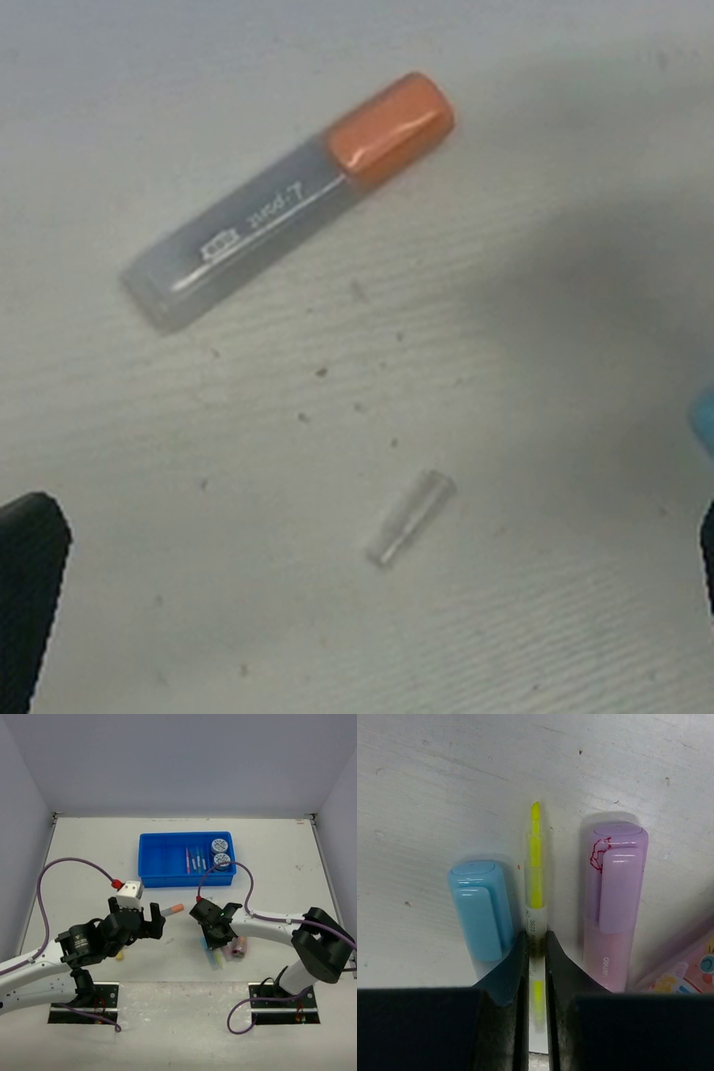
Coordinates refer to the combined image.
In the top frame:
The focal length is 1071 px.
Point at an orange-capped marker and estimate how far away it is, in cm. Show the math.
Location: (294, 201)
Opposite edges: (137, 308), (441, 93)
Span in pixels = sqrt((441 - 137)**2 + (308 - 93)**2) = 372 px
Physical span ~ 11.7 cm
Depth = focal length * physical span / span in pixels = 1071 * 11.7 / 372 = 33.7 cm
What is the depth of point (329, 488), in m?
0.329
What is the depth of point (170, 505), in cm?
31.6
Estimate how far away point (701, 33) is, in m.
0.390
